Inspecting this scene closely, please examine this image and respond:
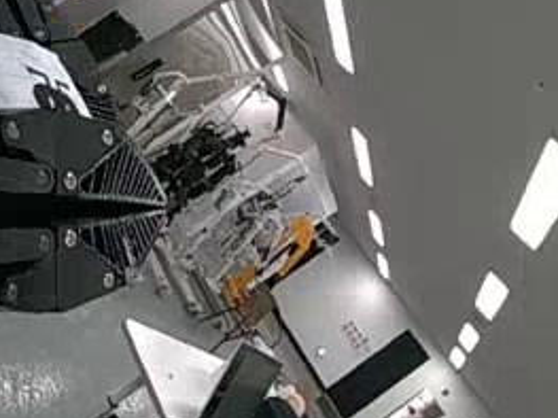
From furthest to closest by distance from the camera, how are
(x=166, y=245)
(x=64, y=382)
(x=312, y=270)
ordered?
(x=312, y=270)
(x=166, y=245)
(x=64, y=382)

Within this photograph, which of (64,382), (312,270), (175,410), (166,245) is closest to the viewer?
(175,410)

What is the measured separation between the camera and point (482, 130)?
321.4 centimetres

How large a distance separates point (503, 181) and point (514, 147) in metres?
0.43

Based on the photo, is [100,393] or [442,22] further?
[442,22]

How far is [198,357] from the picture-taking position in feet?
4.81

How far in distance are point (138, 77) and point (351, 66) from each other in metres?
2.36

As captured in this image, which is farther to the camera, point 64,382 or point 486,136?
point 486,136

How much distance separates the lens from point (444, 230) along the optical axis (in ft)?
16.62

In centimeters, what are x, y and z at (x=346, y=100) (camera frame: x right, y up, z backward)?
(81.1, 128.6, -543.4)

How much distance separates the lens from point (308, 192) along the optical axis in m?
7.78

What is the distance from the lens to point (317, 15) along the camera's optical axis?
15.528 feet

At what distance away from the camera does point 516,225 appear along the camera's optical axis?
3.42 metres

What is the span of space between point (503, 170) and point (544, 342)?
2.23 m

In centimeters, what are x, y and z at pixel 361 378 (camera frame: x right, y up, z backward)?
(152.5, -311.9, -837.4)

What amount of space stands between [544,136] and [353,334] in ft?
21.11

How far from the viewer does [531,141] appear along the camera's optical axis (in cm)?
278.3

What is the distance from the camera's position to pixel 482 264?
4660mm

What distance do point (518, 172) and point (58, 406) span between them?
3.04 metres

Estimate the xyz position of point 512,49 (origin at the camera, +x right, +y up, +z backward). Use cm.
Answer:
(129.1, 88.1, -246.4)

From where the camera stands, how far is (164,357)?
1.22 m

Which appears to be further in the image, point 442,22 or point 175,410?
point 442,22

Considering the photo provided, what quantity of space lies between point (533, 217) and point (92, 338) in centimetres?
293.4
